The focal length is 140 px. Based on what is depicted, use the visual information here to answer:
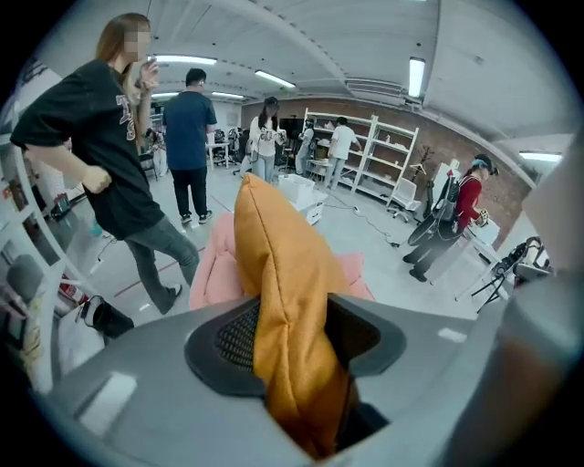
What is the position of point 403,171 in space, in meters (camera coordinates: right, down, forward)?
(2.540, -1.367, 2.567)

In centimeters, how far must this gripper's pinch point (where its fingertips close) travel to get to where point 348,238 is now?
186.6

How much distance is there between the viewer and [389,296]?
3.780ft

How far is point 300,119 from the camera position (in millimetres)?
3647

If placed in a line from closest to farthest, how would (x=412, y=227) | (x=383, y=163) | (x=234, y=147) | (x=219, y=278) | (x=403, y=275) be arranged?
(x=219, y=278) → (x=403, y=275) → (x=412, y=227) → (x=383, y=163) → (x=234, y=147)

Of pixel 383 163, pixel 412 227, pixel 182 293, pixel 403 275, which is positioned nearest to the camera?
pixel 182 293

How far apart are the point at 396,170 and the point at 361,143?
1.170m

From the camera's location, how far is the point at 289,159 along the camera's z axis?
3933mm

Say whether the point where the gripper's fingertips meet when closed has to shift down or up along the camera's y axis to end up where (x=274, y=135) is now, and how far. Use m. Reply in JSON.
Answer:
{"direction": "up", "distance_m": 1.239}

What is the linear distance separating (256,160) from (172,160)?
103.7cm

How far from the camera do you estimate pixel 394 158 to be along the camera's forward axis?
2.898m

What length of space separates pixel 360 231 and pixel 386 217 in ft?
3.640

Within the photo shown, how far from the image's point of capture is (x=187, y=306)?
2.775 feet

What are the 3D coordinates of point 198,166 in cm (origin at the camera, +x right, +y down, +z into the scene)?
(-101.5, -66.9, 120.8)

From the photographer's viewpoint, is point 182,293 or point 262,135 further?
point 262,135

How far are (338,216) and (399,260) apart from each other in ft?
3.789

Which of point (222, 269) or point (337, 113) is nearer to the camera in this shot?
point (222, 269)

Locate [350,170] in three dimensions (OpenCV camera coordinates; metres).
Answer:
(1.559, -1.653, 3.488)

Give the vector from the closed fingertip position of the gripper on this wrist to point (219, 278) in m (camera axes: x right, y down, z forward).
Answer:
(-0.141, 0.034, 0.108)

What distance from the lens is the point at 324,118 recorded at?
3.447 metres

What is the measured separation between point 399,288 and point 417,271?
1.532ft

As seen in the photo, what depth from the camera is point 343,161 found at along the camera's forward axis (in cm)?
293.3

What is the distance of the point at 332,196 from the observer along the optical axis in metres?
2.955

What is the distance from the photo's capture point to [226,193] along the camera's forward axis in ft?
7.848

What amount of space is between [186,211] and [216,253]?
1.775 meters

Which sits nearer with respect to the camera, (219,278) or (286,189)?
(219,278)

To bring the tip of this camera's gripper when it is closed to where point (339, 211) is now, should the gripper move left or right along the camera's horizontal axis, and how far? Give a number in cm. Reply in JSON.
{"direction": "right", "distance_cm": 82.1}
